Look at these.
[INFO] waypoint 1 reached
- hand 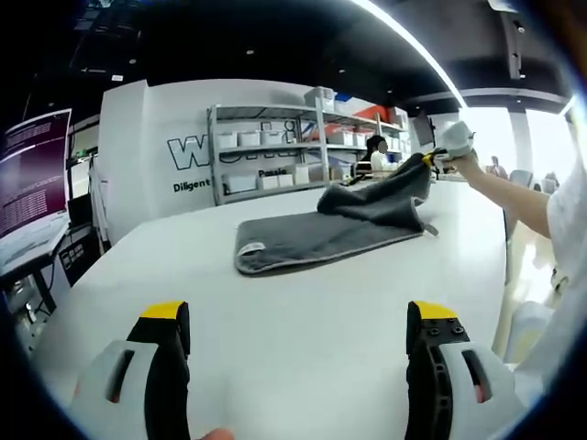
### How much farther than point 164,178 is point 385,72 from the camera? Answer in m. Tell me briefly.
By about 0.58 m.

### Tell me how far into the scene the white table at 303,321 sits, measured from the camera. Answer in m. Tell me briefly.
0.16 m from the camera.

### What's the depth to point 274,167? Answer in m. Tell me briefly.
It's roughly 2.99 m from the lens.

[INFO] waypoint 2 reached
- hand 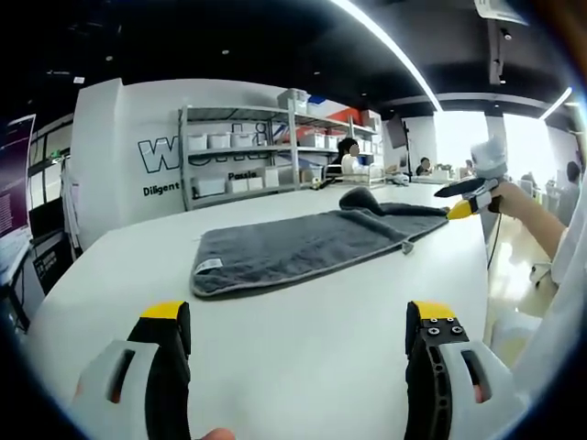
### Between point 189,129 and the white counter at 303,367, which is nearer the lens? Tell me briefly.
That's the white counter at 303,367.

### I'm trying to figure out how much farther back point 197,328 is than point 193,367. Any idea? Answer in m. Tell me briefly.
Estimated 0.05 m.

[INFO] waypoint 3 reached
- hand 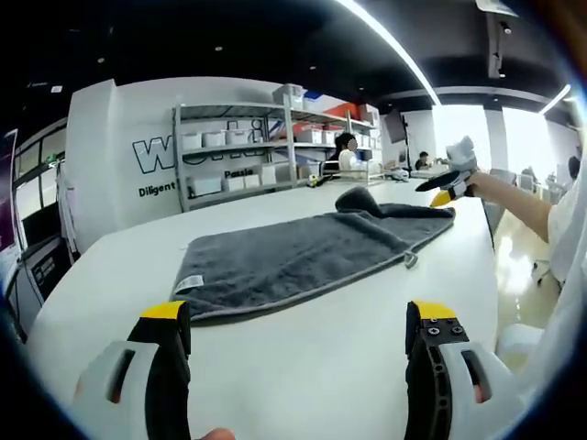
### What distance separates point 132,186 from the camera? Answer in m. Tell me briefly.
It's about 1.80 m away.

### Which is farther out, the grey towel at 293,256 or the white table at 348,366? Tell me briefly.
That would be the grey towel.

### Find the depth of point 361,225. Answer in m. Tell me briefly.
Around 0.42 m.

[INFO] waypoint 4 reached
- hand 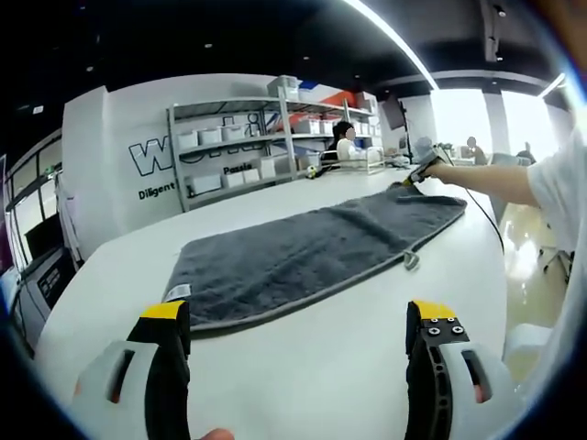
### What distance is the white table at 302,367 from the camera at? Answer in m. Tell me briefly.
About 0.13 m from the camera.

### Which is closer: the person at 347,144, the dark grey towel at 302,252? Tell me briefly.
The dark grey towel is closer.

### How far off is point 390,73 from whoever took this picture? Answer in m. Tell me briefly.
Estimated at 3.34 m.

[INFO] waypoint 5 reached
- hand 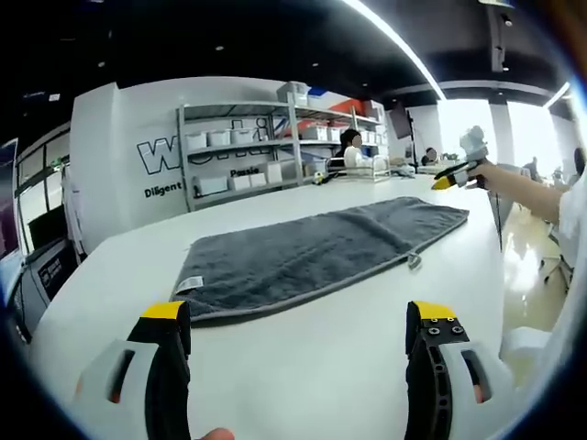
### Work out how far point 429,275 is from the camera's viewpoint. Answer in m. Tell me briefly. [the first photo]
About 0.20 m from the camera.

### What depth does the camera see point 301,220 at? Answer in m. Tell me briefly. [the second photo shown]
0.56 m, roughly.

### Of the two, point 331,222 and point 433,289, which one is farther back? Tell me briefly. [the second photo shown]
Point 331,222 lies farther out.

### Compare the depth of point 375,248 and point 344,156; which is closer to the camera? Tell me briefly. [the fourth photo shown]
Point 375,248, it seems.

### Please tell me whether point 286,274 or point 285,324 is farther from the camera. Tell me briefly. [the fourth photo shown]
Point 286,274.

